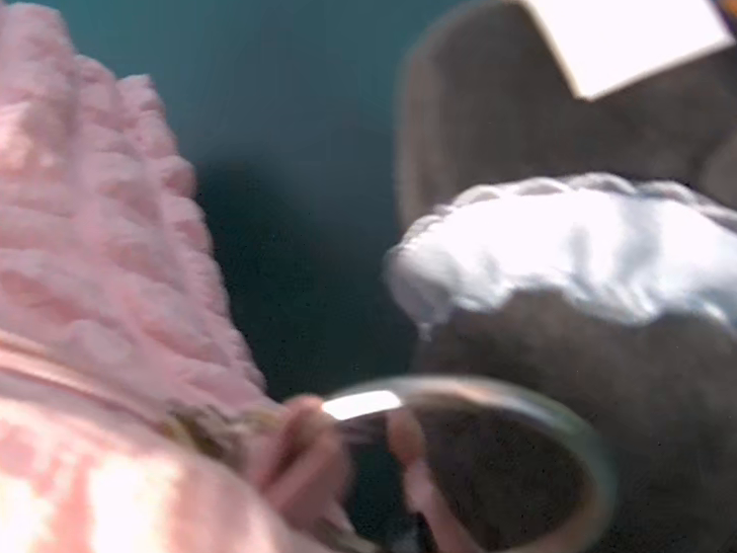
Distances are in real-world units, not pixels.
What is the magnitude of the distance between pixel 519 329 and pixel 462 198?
0.02m

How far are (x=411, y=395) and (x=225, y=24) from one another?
236mm

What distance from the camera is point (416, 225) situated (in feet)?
0.41

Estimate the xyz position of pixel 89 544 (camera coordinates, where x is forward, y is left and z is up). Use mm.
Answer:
(75, 34, -30)

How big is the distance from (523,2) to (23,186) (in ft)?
0.33

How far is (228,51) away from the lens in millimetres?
297

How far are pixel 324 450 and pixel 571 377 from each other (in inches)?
1.58

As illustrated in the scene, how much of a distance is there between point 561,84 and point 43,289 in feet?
0.31

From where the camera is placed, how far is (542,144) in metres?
0.12

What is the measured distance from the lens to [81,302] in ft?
0.40

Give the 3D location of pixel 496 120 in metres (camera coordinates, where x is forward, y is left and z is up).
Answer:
(0.122, -0.019, 0.023)

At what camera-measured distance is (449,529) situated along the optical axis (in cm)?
12.1

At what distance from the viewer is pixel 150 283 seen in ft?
0.47

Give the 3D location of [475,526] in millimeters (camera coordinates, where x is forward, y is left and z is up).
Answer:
(120, -17, -40)

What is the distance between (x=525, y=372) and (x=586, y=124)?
38 mm

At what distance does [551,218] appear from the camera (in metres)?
0.11

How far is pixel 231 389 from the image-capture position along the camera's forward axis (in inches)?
5.19

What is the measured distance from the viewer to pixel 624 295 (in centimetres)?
10.9
